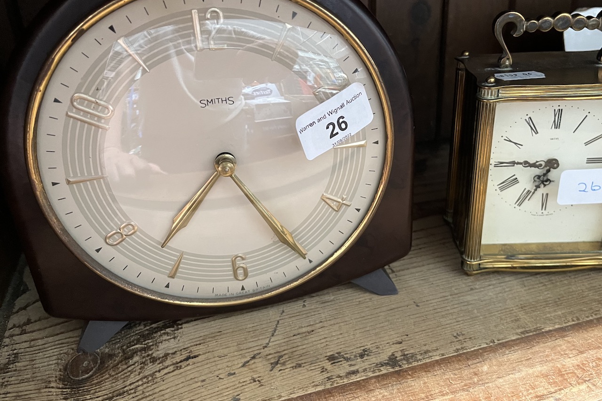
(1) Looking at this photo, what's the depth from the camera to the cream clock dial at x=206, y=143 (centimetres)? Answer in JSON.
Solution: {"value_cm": 36.0}
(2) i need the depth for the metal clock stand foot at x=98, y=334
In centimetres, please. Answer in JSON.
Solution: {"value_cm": 38.6}
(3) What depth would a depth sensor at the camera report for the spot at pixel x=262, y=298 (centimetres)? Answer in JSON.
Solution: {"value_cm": 39.5}
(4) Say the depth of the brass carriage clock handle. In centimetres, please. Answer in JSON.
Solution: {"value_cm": 39.3}
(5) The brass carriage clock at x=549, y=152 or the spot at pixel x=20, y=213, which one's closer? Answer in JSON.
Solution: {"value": "spot at pixel x=20, y=213"}
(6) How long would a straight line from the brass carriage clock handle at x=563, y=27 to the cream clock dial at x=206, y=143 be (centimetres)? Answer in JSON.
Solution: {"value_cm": 19.2}
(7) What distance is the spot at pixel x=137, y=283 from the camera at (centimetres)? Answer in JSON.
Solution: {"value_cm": 37.8}
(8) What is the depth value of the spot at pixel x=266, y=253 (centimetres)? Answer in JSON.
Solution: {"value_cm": 38.7}
